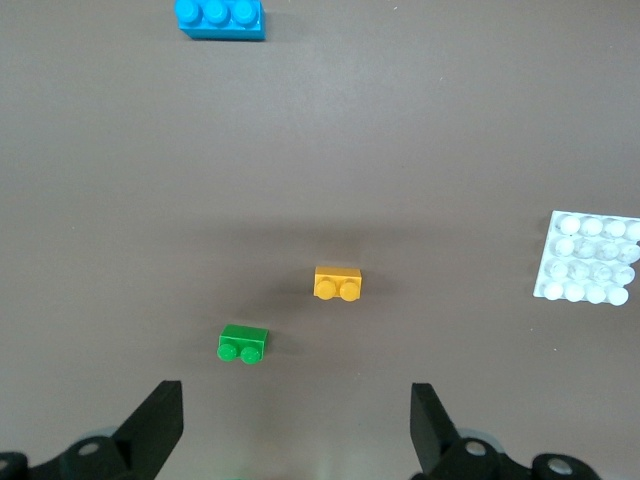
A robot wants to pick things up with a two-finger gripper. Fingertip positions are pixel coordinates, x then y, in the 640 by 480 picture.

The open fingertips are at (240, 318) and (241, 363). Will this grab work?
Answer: Yes

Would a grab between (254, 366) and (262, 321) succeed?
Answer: Yes

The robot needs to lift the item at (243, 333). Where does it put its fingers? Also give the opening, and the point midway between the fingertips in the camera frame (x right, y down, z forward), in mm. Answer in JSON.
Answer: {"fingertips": [[243, 317], [245, 365]], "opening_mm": 76, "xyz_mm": [-113, 140, 556]}

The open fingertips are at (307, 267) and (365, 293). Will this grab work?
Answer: Yes

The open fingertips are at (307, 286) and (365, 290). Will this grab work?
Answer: Yes

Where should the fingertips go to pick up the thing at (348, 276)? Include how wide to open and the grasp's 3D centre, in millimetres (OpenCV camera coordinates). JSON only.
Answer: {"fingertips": [[335, 298], [339, 264]], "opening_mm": 49, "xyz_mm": [20, 52, 533]}

